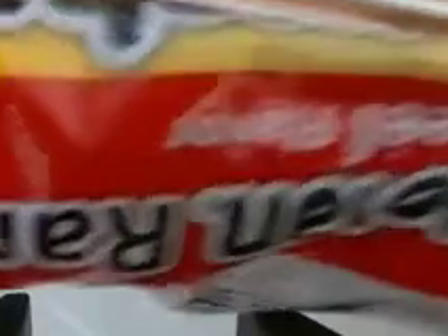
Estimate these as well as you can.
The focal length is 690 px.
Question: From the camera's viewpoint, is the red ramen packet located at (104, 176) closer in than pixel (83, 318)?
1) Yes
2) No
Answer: 1)

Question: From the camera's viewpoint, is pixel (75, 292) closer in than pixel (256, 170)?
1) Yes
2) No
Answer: 2)

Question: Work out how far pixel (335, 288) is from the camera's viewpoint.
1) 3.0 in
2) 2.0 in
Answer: 1)

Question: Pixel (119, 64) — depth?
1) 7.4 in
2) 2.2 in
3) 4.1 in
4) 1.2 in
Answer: 2)

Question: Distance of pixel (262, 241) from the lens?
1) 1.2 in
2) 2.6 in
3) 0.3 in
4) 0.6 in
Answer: 2)

